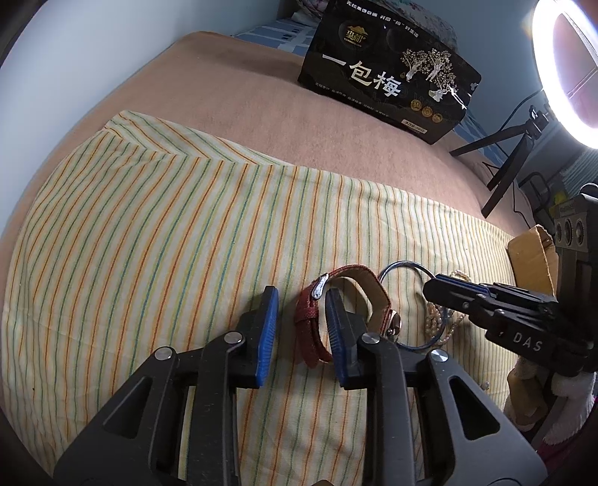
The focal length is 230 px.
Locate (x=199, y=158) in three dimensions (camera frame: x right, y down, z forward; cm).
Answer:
(-7.3, -5.7, 15.0)

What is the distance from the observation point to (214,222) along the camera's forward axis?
13.3 centimetres

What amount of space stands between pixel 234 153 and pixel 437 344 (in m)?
0.214

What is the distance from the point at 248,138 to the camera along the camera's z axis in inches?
7.01

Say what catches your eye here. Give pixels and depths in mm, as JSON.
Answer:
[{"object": "watch", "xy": [312, 329], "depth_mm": 105}, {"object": "soft striped cloth", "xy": [157, 239], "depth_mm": 116}]

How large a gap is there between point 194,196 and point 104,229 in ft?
0.217

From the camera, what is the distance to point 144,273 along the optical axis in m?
0.105

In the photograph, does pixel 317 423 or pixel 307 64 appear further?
pixel 307 64

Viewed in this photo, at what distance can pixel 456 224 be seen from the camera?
0.217m

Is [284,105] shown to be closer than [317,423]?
No

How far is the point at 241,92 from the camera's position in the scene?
0.211 metres

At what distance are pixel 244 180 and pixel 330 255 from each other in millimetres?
78

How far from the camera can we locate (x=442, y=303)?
138 millimetres

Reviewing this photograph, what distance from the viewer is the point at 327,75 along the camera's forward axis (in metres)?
0.239

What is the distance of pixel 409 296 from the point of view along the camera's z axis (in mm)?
154

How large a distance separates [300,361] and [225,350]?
5.6 centimetres

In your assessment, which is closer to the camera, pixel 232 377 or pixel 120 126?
pixel 232 377

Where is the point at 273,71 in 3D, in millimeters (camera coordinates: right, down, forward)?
(-36, -228, 259)
